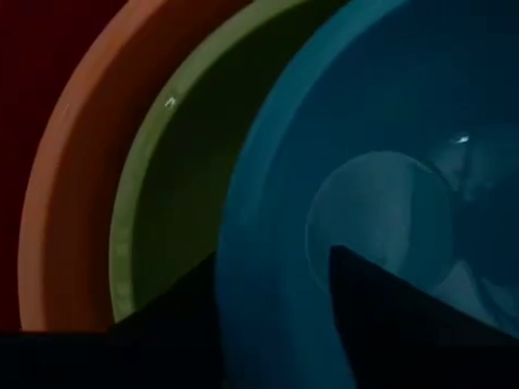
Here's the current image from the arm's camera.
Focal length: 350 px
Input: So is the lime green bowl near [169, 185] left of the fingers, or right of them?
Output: left
